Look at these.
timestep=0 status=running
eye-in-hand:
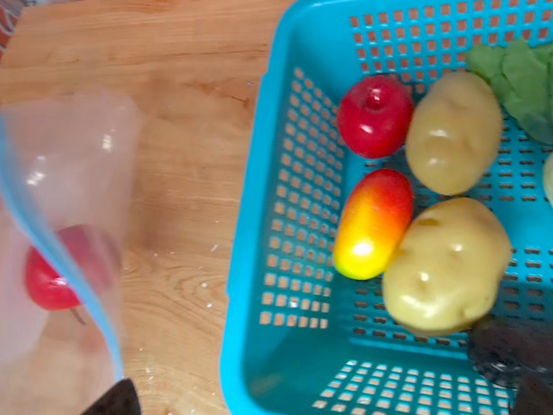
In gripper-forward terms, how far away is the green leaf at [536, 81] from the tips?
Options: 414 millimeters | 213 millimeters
213 millimeters

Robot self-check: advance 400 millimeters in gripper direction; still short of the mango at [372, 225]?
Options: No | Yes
No

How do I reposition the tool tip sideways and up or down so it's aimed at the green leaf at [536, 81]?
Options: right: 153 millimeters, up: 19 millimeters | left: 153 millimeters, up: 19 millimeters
right: 153 millimeters, up: 19 millimeters

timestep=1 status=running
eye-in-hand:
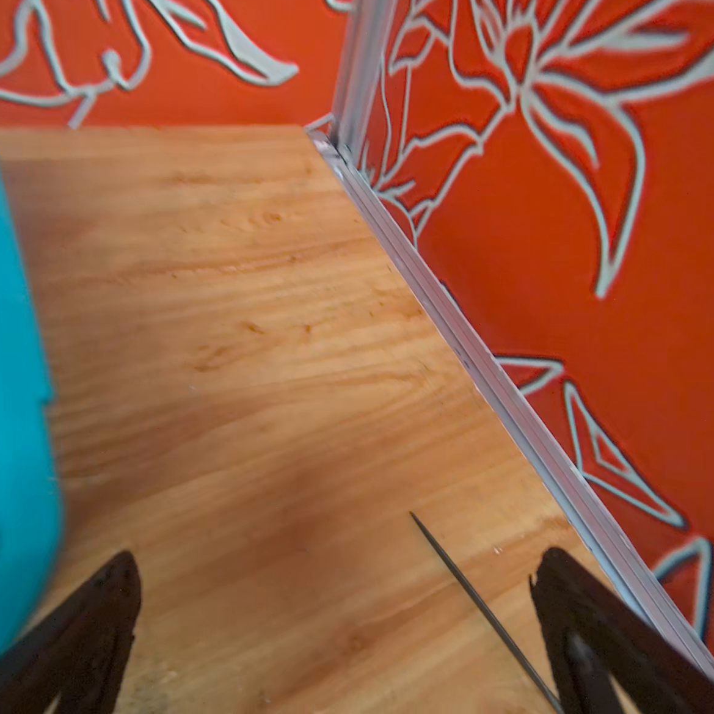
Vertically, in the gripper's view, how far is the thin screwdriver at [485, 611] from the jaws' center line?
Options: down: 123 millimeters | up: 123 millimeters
down: 123 millimeters

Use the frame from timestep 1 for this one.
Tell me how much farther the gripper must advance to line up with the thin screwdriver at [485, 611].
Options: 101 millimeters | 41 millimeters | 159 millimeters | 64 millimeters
64 millimeters

